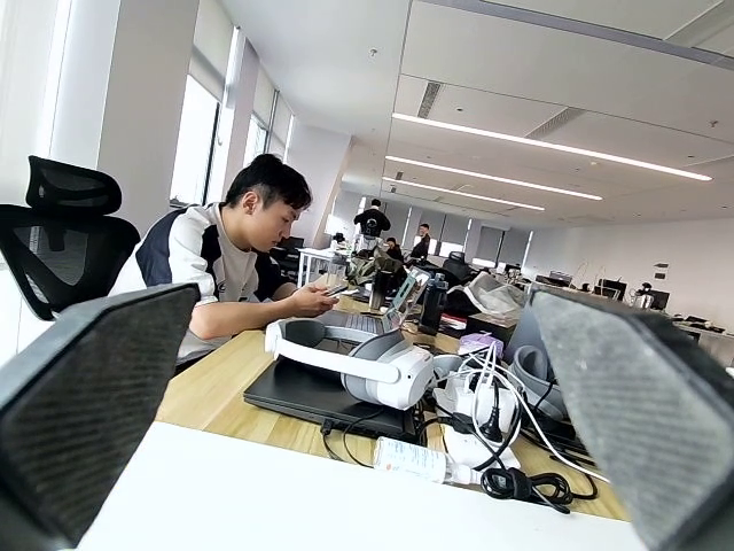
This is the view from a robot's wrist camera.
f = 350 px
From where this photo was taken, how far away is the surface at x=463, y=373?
about 61.9cm

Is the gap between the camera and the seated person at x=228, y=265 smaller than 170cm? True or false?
true

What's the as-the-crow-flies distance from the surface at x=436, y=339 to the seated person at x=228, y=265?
about 71.8cm

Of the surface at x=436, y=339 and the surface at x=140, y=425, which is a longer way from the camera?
the surface at x=436, y=339

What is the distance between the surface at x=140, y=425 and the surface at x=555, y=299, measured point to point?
about 8.9cm

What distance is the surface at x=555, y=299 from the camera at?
about 7.7cm

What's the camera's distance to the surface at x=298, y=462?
about 41.3cm

